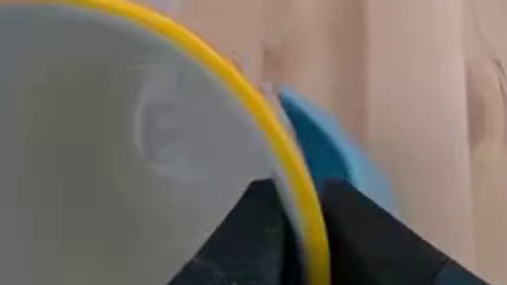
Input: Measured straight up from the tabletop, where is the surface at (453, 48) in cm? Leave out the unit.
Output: 0.0
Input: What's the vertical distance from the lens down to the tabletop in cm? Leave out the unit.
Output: 27.7
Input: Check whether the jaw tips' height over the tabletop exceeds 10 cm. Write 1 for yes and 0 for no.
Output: 1
